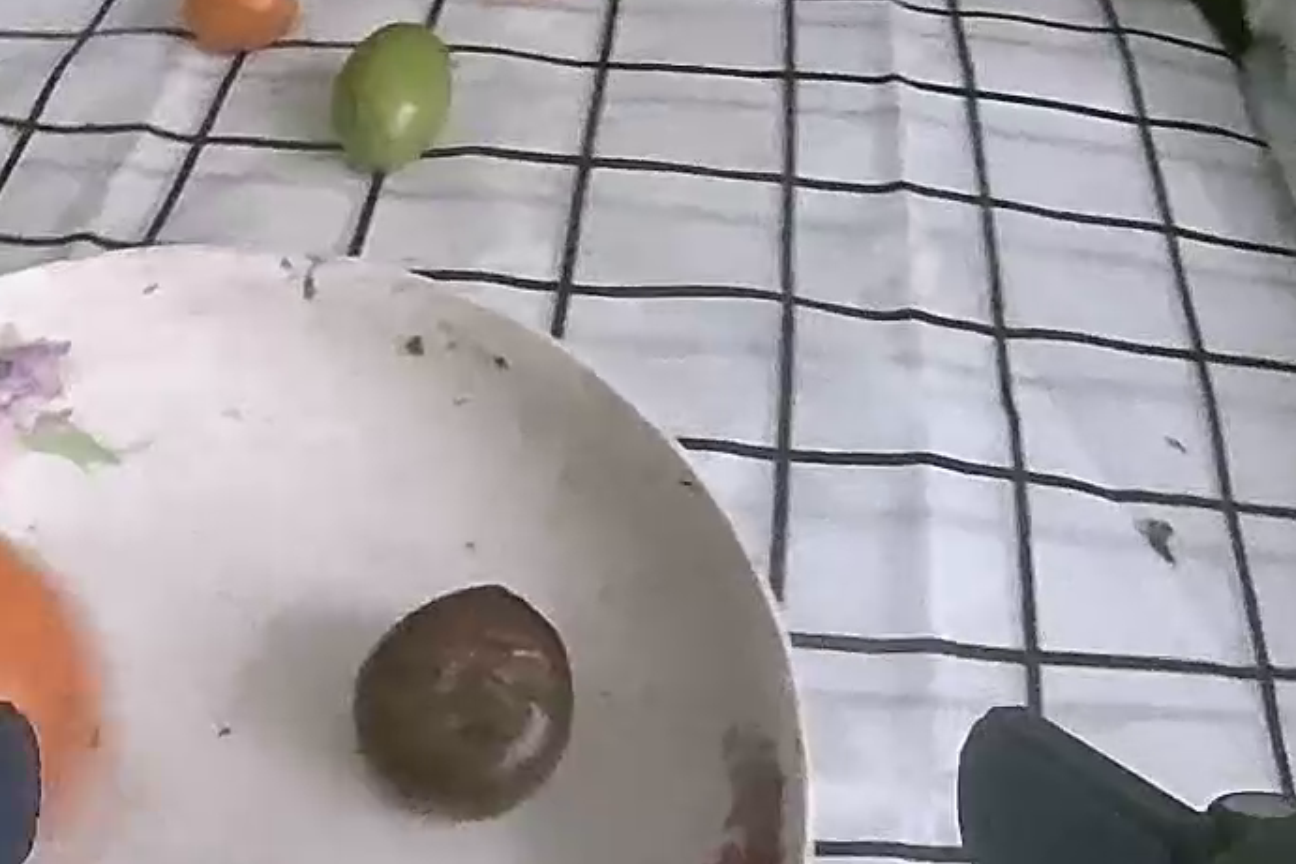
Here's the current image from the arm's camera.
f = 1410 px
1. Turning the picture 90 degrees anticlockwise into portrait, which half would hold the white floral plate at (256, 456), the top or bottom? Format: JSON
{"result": "bottom"}
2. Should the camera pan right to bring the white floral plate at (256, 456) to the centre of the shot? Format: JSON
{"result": "no"}
